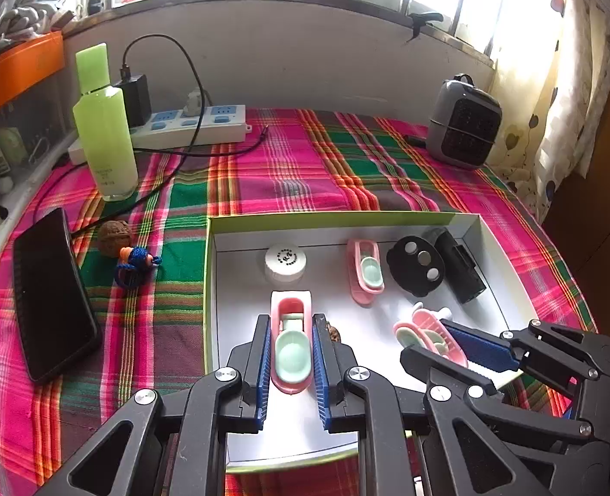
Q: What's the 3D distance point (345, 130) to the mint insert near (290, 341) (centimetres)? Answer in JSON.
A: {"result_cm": 35.0}
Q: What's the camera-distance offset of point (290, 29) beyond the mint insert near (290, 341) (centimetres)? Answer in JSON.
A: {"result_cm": 24.6}
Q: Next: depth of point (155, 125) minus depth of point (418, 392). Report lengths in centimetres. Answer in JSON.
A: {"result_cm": 20.1}
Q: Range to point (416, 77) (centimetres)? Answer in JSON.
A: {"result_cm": 45.3}
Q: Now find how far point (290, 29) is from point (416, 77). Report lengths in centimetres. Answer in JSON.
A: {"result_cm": 28.5}
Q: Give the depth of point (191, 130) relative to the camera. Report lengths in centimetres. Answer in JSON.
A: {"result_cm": 27.3}
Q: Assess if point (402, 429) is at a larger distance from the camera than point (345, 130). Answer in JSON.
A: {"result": false}
